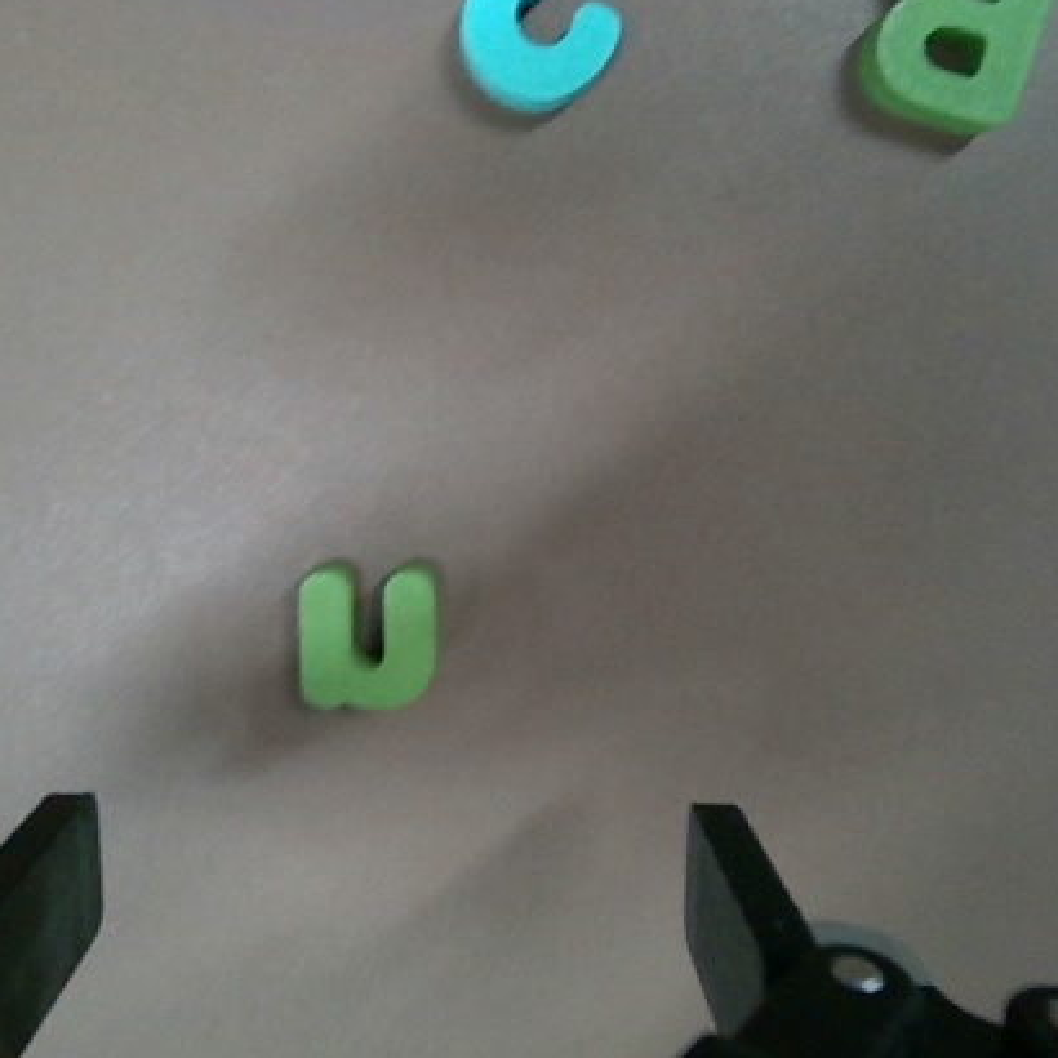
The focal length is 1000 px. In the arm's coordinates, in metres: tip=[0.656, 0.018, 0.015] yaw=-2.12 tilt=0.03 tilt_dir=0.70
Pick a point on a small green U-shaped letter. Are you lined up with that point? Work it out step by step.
Small green U-shaped letter: pixel (372, 685)
Going straight down, the gripper lands at: (403, 804)
Offset right in the image: about -0.003 m
Offset up in the image: about 0.025 m
Image right, in the arm's axes = (cos(yaw), sin(yaw)) = (cos(-2.12), sin(-2.12)) = (-0.522, -0.853)
Image up, in the arm's axes = (-sin(yaw), cos(yaw)) = (0.853, -0.522)
Move = offset right * image right + offset up * image up = -0.003 * (-0.522, -0.853) + 0.025 * (0.853, -0.522) = (0.023, -0.010) m
Target = tip + move = (0.656, 0.018) + (0.023, -0.010) = (0.679, 0.008) m
Distance to move = sqrt(0.023^2 + (-0.010)^2) = 0.025 m
Lined up (within 0.02 m)? 0.025 >= 0.02, so no
